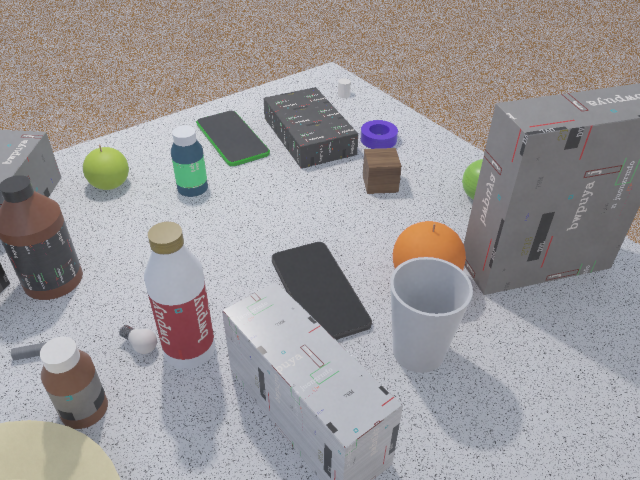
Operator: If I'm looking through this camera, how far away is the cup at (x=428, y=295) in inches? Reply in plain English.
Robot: From the lens, the cup at (x=428, y=295) is about 24.6 in away.
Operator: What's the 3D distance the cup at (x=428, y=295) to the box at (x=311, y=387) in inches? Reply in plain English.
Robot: The direct distance between the cup at (x=428, y=295) and the box at (x=311, y=387) works out to 7.4 in.
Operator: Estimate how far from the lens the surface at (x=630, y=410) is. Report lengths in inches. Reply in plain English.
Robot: Looking through the camera, the surface at (x=630, y=410) is about 23.2 in away.
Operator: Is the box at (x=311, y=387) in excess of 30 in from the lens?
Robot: nope
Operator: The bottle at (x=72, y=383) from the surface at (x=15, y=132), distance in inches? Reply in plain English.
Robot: The real-world distance between the bottle at (x=72, y=383) and the surface at (x=15, y=132) is approximately 17.1 in.
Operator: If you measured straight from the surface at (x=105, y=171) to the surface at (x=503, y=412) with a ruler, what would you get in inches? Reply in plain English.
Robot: A straight line from the surface at (x=105, y=171) to the surface at (x=503, y=412) would be 22.7 in long.
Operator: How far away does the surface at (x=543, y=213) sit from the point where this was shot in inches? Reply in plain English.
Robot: The z-distance from the camera to the surface at (x=543, y=213) is 24.9 in.
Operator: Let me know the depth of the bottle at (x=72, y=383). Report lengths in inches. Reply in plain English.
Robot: Along the camera's viewing axis, the bottle at (x=72, y=383) is 20.7 in out.
